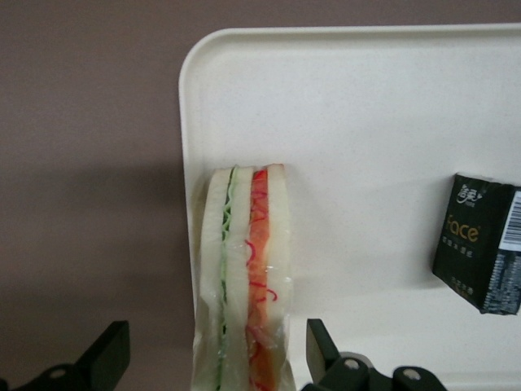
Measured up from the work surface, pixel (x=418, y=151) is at 0.0 in.
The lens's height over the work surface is 8.6 in.
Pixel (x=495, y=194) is 2.0 in above the work surface.
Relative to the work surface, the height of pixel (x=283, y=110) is 0.0 in.
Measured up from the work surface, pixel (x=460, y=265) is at 1.4 in.
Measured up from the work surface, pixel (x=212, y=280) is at 3.0 in.
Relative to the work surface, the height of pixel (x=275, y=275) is 3.1 in.
